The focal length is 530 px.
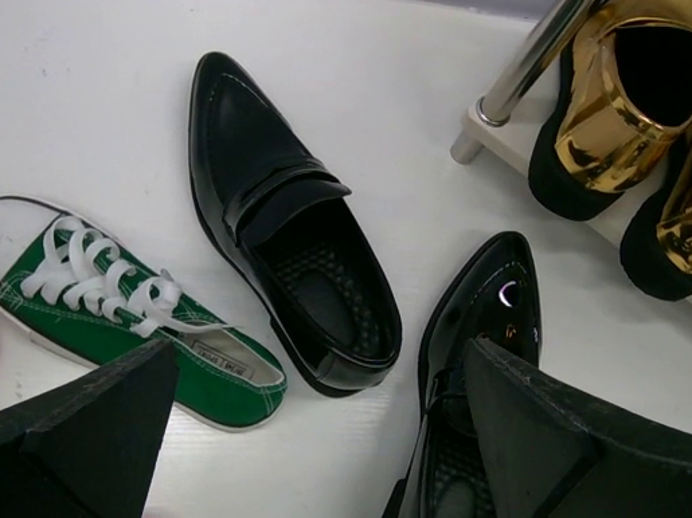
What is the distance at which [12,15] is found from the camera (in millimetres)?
469

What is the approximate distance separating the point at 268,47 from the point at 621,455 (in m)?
0.505

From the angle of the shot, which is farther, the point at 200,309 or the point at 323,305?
the point at 323,305

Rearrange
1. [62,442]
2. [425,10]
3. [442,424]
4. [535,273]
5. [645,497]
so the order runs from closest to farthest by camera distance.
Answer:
[645,497]
[62,442]
[442,424]
[535,273]
[425,10]

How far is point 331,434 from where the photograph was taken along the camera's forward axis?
1.305 ft

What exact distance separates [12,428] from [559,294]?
0.466 meters

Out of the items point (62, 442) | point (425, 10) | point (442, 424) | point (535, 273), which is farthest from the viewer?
point (425, 10)

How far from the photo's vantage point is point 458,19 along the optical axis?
0.563 m

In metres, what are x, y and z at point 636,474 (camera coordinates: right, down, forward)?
(0.036, 0.027, 0.064)

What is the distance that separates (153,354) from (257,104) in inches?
13.14

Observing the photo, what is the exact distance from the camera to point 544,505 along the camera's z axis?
9.2 cm

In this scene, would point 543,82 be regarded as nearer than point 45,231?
No

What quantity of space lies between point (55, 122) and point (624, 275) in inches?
20.72

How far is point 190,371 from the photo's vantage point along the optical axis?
0.354m

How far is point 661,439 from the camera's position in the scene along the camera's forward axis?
75mm

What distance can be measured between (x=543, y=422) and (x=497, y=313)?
0.321 meters

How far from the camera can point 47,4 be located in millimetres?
479

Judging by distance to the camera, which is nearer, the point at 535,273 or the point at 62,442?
the point at 62,442

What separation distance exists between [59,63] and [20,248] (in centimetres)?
19.3

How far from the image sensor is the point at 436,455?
0.339 meters

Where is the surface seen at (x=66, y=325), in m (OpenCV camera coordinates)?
(-0.193, 0.046, 0.356)

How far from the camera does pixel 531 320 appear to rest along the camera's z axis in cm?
41.2

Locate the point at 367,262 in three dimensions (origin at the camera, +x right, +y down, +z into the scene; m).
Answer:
(0.015, 0.003, 0.370)
